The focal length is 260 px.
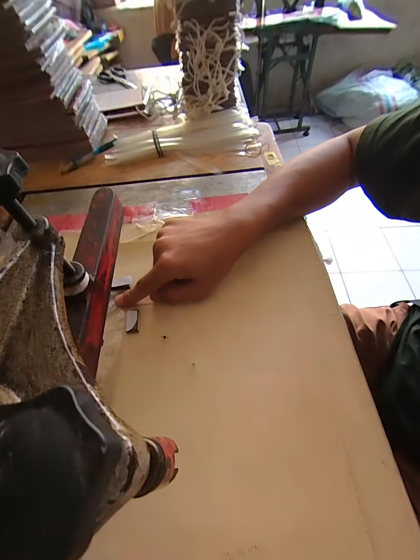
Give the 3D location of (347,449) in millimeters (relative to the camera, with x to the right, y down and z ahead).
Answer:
(115, 141, 216)

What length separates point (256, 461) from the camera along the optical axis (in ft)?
0.706

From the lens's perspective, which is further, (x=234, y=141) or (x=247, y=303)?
(x=234, y=141)

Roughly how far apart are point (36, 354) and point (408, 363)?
50.4cm

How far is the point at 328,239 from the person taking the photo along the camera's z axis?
4.626 feet

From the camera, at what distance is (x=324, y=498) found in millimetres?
196

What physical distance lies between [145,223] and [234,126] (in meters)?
0.298

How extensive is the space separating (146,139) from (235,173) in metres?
0.190

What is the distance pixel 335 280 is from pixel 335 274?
0.040m

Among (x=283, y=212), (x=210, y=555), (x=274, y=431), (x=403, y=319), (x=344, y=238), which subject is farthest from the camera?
(x=344, y=238)

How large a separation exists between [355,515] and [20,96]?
0.687m

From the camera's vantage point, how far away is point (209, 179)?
437mm

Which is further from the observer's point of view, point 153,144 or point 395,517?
point 153,144

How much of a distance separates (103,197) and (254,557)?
333 mm

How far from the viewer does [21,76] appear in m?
0.414

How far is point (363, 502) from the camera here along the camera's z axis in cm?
19.4

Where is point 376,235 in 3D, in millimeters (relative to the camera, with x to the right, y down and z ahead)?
(900, -239, 1404)

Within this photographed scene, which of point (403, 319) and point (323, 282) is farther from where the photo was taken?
point (403, 319)

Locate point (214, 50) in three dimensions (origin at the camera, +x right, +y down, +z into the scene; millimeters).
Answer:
(8, -425, 481)

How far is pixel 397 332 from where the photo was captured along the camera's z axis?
1.504ft

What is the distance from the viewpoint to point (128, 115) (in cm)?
58.9

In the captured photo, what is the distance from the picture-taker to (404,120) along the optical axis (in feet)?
0.949

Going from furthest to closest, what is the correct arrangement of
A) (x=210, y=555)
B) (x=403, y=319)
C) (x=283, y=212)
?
(x=403, y=319)
(x=283, y=212)
(x=210, y=555)
